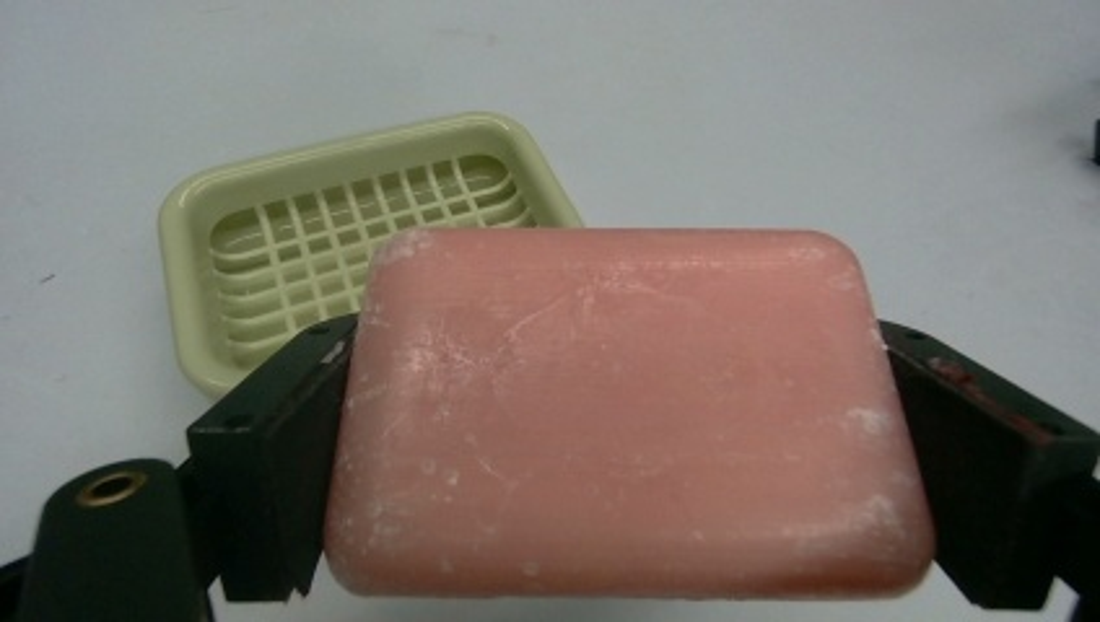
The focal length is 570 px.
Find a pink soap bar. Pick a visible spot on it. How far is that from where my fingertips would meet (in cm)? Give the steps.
Where the fingertips would meet: at (598, 348), depth ~ 11.4 cm
Pink soap bar: at (623, 434), depth ~ 6.9 cm
Ahead = object depth - fingertip depth = 6.9 - 11.4 = -4.5 cm
Right of the fingertips ~ -0.1 cm
Down from the fingertips ~ 0.8 cm
Distance = sqrt(ahead**2 + right**2 + down**2) = sqrt((-4.5)**2 + (-0.1)**2 + 0.8**2) = 4.6 cm
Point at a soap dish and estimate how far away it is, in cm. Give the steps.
Position in the image: (276, 221)
Edges: (171, 302), (528, 134)
Size in pixels = sqrt((528 - 171)**2 + (302 - 134)**2) = 395 px
Real size ~ 12.3 cm
Depth = focal length * real size / size in pixels = 570 * 12.3 / 395 = 17.7 cm
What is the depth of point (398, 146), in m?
0.196
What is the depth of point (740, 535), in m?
0.064
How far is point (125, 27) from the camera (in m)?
0.256
